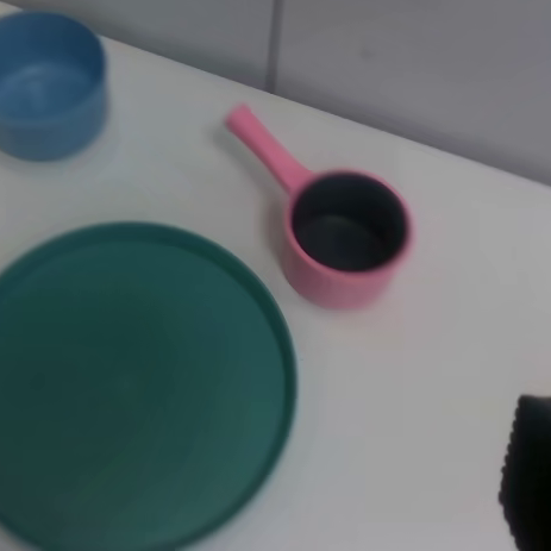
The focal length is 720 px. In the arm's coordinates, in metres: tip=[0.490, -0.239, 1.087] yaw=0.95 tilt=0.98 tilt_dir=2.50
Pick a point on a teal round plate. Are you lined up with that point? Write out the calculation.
Teal round plate: at (119, 393)
Where the gripper would land, going straight down: below the image
Offset right in the image ≈ -0.044 m
Offset up in the image ≈ 0.154 m
Image right, in the arm's axes = (cos(yaw), sin(yaw)) = (cos(0.95), sin(0.95)) = (0.582, 0.813)
Image up, in the arm's axes = (-sin(yaw), cos(yaw)) = (-0.813, 0.582)
Move = offset right × image right + offset up × image up = -0.044 × (0.582, 0.813) + 0.154 × (-0.813, 0.582) = (-0.151, 0.054) m
New position = tip + move = (0.490, -0.239) + (-0.151, 0.054) = (0.339, -0.185) m
Length of the move = √((-0.151)² + 0.054²) = 0.160 m
Lined up (within 0.02 m)? 0.160 ≥ 0.02, so no
